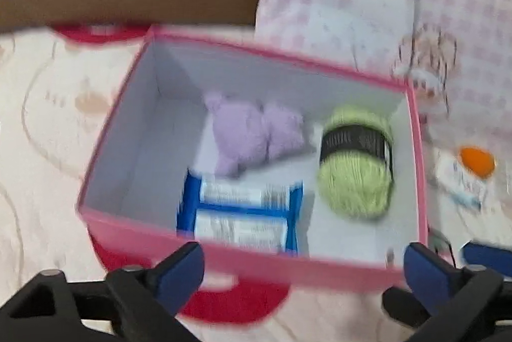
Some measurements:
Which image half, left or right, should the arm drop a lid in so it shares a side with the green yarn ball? Right
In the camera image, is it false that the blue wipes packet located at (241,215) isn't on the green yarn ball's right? No
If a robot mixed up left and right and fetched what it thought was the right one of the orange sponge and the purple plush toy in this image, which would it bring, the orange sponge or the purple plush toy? The purple plush toy
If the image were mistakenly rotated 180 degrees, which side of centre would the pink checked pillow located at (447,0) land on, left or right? Left
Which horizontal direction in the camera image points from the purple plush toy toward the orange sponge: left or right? Right
